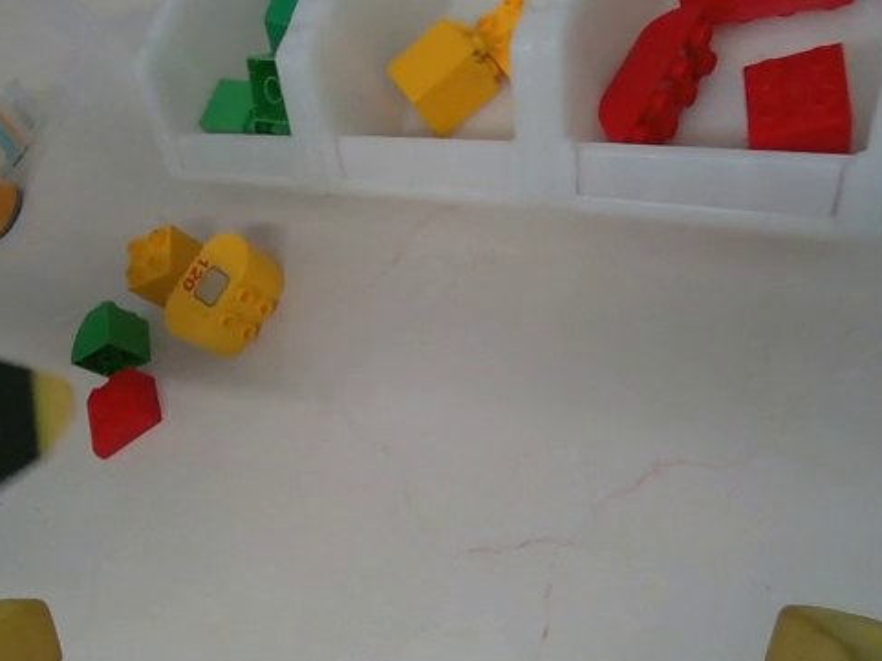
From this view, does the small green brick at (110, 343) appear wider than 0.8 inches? yes
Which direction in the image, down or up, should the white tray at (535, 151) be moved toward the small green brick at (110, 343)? down
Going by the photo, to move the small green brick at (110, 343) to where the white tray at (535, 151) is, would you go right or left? right
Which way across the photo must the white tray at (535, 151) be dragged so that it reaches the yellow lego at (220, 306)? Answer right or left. left
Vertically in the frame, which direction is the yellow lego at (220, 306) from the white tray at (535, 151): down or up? down
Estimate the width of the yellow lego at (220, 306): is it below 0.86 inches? no
